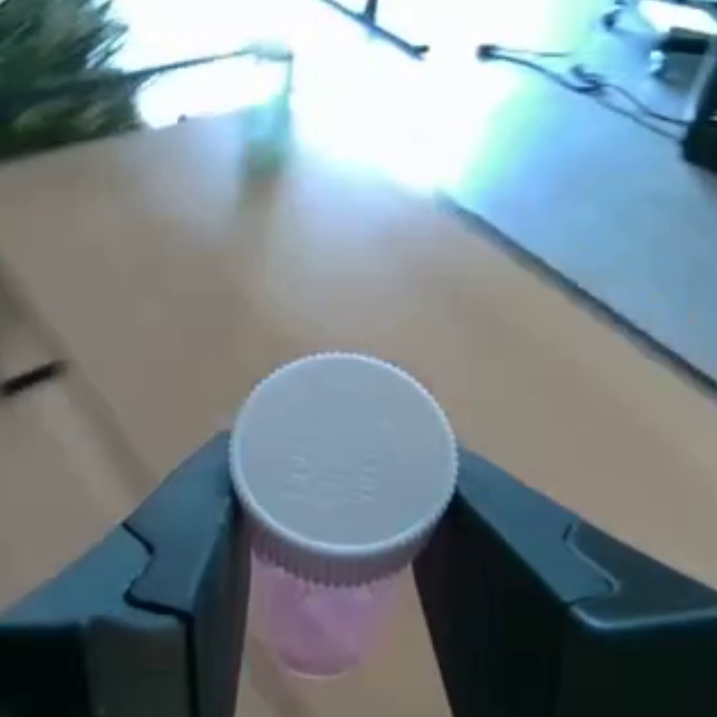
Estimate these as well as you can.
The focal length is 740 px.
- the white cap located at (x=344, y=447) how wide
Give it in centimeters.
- 2.5cm
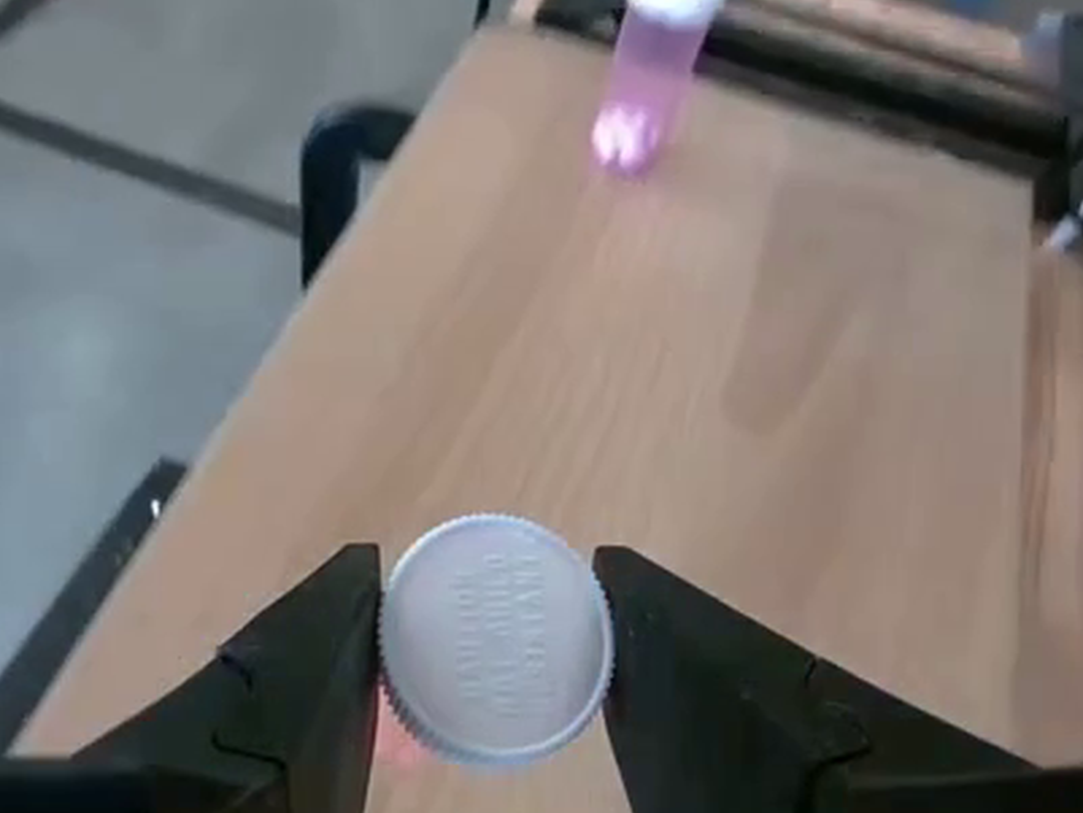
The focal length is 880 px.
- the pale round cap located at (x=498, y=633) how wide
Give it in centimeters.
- 2.4cm
